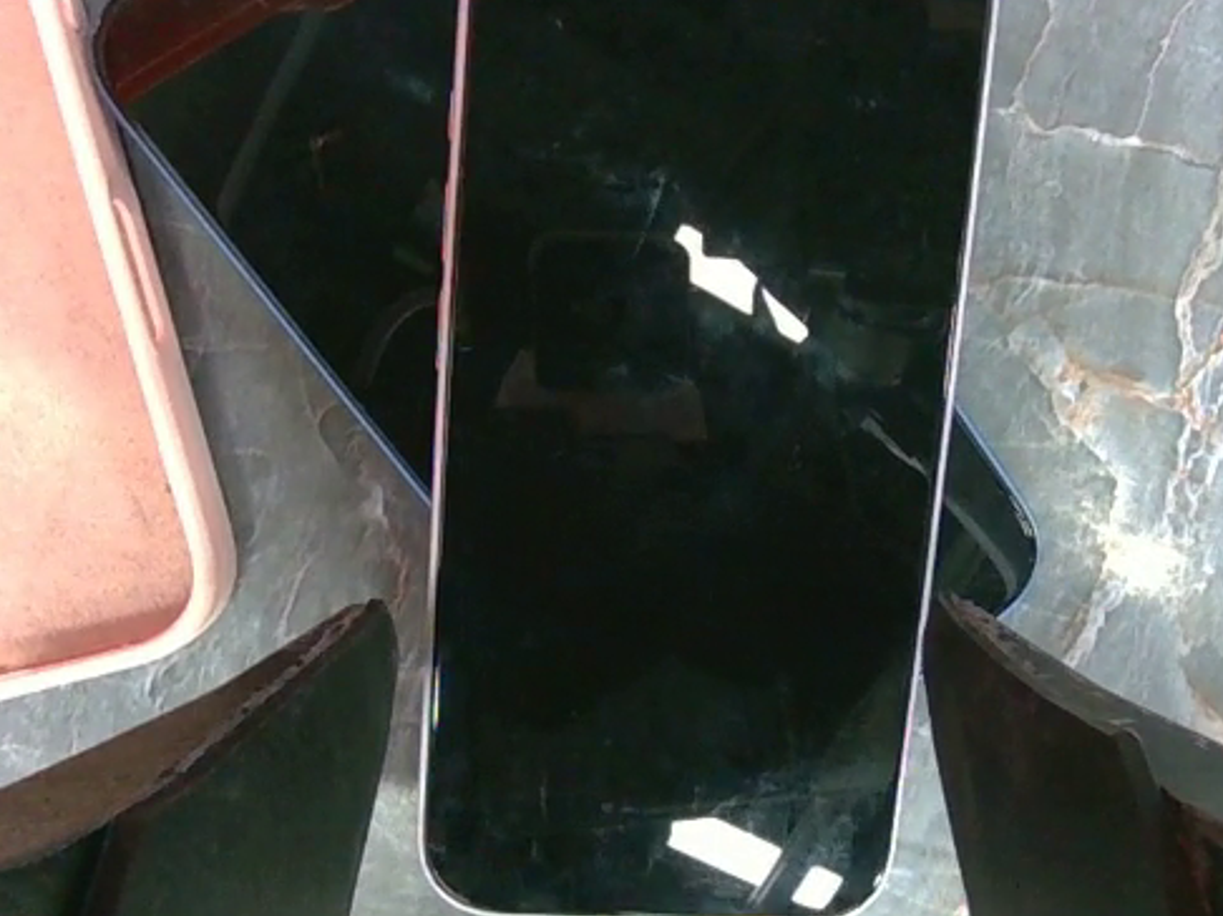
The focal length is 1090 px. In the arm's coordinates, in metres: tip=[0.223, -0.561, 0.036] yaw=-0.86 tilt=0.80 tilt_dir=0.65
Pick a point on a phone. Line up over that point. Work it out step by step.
Phone: pixel (725, 31)
Going straight down, the gripper lands at: (657, 612)
Error right in the image ≈ 0.008 m
Error up in the image ≈ 0.079 m
Image right, in the arm's axes = (cos(yaw), sin(yaw)) = (cos(-0.86), sin(-0.86)) = (0.652, -0.758)
Image up, in the arm's axes = (-sin(yaw), cos(yaw)) = (0.758, 0.652)
Move = error right · image right + error up · image up = 0.008 · (0.652, -0.758) + 0.079 · (0.758, 0.652) = (0.065, 0.045) m
Goal = tip + move = (0.223, -0.561) + (0.065, 0.045) = (0.288, -0.516) m
Distance to move = √(0.065² + 0.045²) = 0.079 m
Lined up to begin with (within 0.02 m)? 0.079 ≥ 0.02, so no
